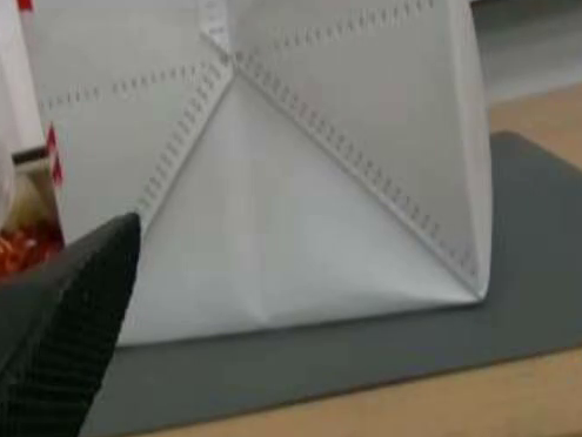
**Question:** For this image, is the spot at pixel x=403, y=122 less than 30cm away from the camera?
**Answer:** Yes.

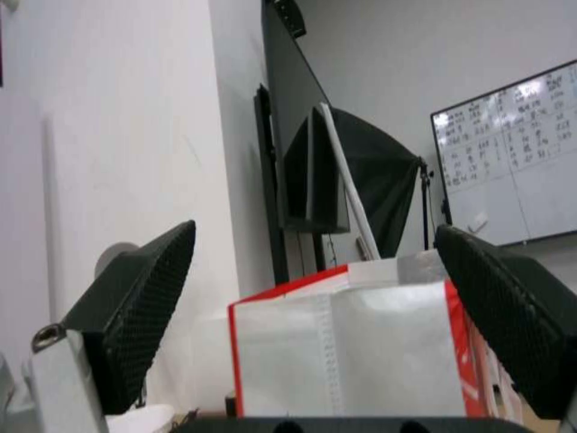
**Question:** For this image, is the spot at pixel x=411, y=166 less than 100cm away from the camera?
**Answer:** No.

